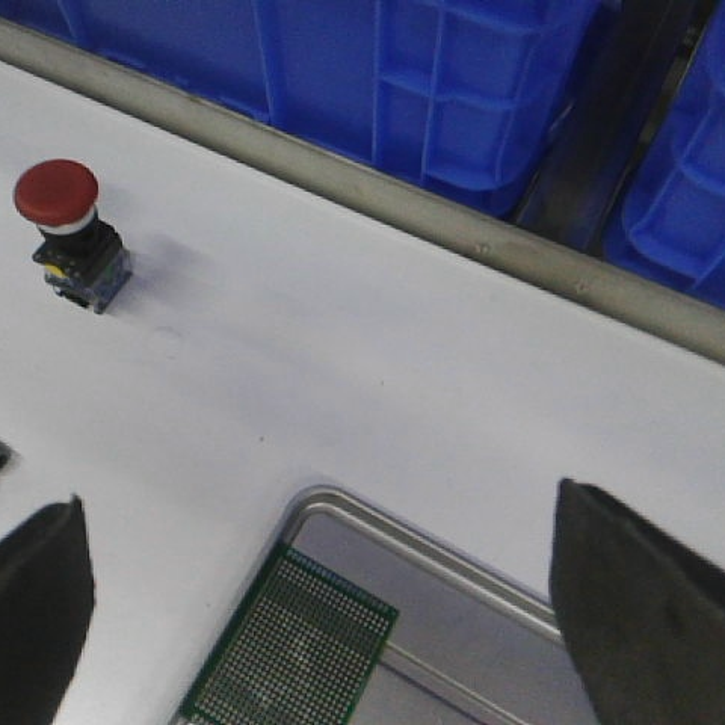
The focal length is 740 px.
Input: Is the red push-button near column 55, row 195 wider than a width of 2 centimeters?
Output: yes
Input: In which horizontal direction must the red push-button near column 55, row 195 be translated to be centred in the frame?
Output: right
